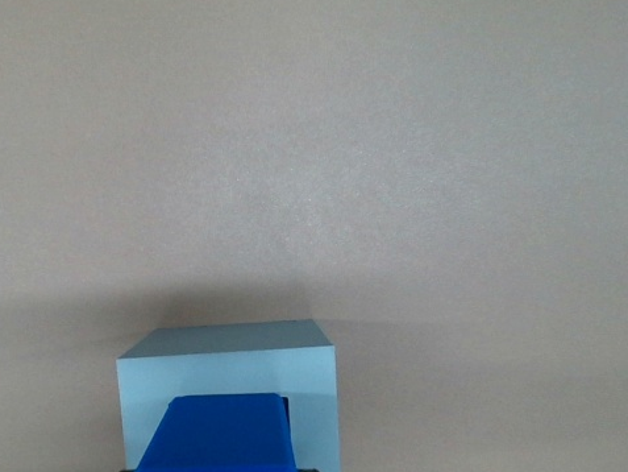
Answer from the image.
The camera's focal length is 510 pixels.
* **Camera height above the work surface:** 283 mm
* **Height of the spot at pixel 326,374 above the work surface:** 79 mm
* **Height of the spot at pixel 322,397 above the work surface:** 79 mm
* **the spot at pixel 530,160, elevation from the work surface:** 0 mm
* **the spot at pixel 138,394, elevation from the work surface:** 79 mm
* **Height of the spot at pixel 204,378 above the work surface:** 78 mm
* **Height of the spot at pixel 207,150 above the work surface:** 0 mm
